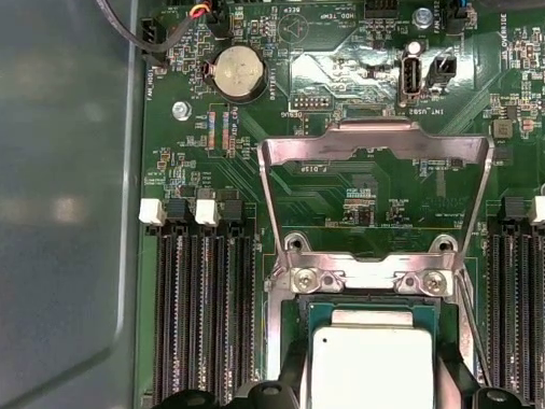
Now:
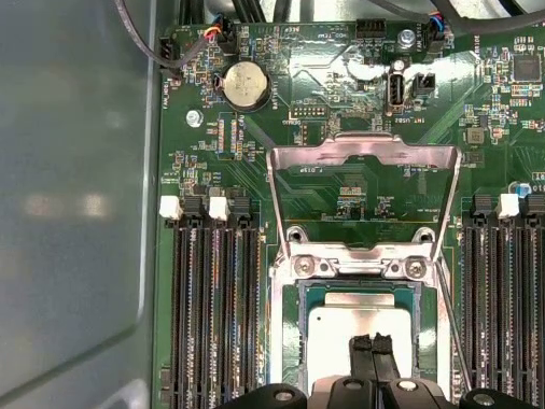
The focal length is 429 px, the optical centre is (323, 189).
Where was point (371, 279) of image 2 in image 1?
[382, 294]
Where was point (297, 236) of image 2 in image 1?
[298, 244]
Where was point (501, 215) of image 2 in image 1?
[535, 221]
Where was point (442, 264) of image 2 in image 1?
[464, 277]
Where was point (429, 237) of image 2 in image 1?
[449, 246]
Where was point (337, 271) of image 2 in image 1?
[343, 285]
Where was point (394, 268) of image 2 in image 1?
[409, 282]
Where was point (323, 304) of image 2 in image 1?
[330, 323]
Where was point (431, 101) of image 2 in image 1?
[451, 90]
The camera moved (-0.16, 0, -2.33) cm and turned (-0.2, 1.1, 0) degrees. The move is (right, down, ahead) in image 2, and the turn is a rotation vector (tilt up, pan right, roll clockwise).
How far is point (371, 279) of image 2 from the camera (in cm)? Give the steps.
In image 1: (382, 294)
Lens distortion: small
Corrected for the turn = (382, 294) rotated by (0.2, -1.1, 0) degrees = (374, 292)
Shift in y = 292 - 279 = 13 px
Pixels from centre = 292 - 189 = 103 px
Depth = (focal length × move down - pixels from centre × move ahead) / shift = (429 × 0 - 103 × (-2.33)) / 13 = (0 - (-239.99)) / 13 = 239.99 / 13 = 18.5 cm
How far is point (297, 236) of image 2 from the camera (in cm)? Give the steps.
In image 1: (298, 244)
Lens distortion: small
Corrected for the turn = (298, 244) rotated by (0.2, -1.1, 0) degrees = (290, 243)
Shift in x = 290 - 297 = -7 px, too small to triangulate
Depth ≈ 18.6 cm
